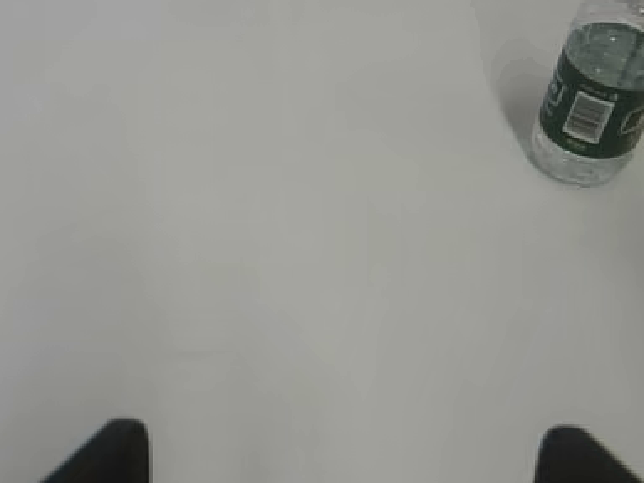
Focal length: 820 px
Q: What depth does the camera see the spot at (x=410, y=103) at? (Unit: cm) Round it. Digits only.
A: 54
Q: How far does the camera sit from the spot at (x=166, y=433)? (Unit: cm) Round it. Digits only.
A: 38
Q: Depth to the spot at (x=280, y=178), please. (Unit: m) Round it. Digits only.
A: 0.49
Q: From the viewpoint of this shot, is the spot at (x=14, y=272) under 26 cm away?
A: nope
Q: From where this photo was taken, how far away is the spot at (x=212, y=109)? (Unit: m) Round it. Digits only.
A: 0.53
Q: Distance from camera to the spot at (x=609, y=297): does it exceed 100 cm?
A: nope
